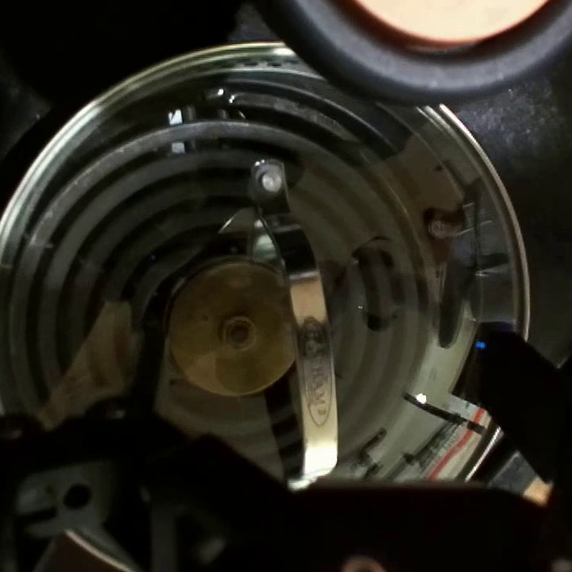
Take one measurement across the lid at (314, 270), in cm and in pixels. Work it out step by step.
Real size ≈ 22.1 cm
Opposite edges: (12, 200), (527, 320)
Apparent size = √((527 − 12)² + (320 − 200)²) = 529 px
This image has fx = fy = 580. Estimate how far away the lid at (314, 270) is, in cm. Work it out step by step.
Depth = focal length × real size / apparent size = 580 × 22.1 / 529 = 24.2 cm
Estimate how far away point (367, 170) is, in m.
0.253
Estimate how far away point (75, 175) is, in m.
0.234
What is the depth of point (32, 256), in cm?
23.6
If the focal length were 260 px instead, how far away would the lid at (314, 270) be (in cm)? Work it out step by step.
Depth = focal length × real size / apparent size = 260 × 22.1 / 529 = 10.9 cm
